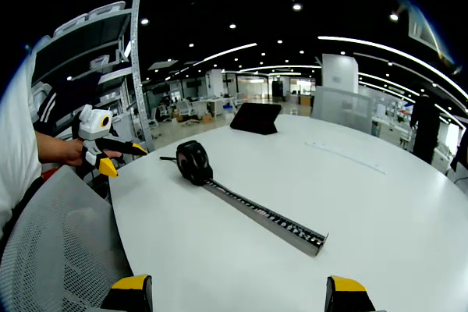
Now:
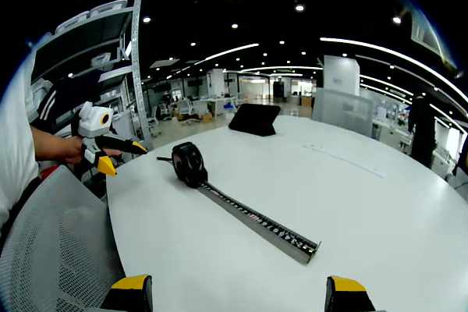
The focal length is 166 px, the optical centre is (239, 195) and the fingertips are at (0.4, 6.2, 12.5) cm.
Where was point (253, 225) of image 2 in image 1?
[261, 220]
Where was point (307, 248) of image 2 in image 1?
[315, 240]
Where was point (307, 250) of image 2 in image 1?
[315, 242]
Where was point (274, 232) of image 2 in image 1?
[282, 226]
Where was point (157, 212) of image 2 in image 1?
[163, 210]
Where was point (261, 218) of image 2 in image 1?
[268, 213]
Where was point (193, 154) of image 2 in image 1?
[198, 152]
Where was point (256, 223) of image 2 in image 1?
[263, 218]
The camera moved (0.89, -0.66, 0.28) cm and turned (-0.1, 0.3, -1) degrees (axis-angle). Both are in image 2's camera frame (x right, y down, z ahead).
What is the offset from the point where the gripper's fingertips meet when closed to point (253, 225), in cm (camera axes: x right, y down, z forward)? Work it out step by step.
Same point in image 1: (261, 220)
Lens distortion: small
Without the rotation = (261, 220) rotated by (0.1, -0.3, 1) degrees = (260, 220)
Disparity in x = 260 - 253 = 7 px, too small to triangulate
Estimated depth: about 23.3 cm
Right of the camera: about 2.1 cm
Down from the camera: about 4.3 cm
From the fingertips = (right, down, depth) - fingertips = (2.1, 4.3, 23.3) - (0.4, 6.2, 12.5) = (1.7, -1.9, 10.8) cm
Between the fingers? no
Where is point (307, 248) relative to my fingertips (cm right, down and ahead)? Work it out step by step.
Same point in image 1: (315, 240)
Lens distortion: too large to triangulate
Estimated depth: about 18.3 cm
Right of the camera: about 8.3 cm
Down from the camera: about 6.4 cm
From the fingertips = (right, down, depth) - fingertips = (8.3, 6.4, 18.3) - (0.4, 6.2, 12.5) = (7.9, 0.2, 5.8) cm
Between the fingers? no
